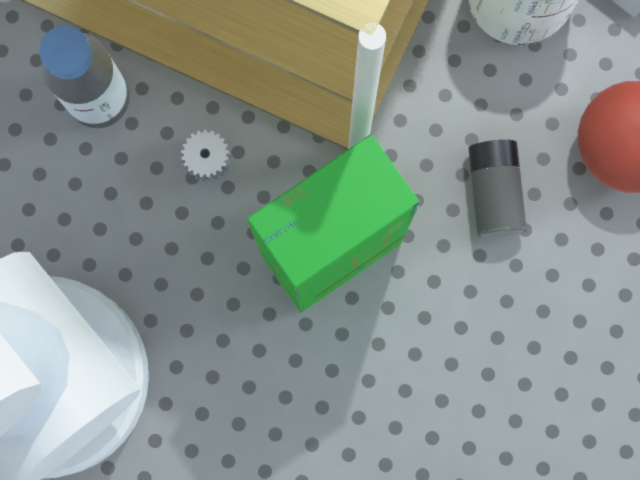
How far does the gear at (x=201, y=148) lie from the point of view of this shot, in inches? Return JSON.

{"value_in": 35.0}

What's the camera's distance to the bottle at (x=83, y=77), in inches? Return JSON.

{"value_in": 31.9}

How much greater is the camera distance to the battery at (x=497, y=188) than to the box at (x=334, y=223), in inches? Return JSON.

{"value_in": 6.0}

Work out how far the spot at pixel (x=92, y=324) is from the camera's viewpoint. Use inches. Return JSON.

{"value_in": 33.7}

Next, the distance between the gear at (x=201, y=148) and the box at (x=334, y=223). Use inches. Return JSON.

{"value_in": 7.9}

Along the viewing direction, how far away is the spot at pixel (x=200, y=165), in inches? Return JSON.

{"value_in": 35.0}

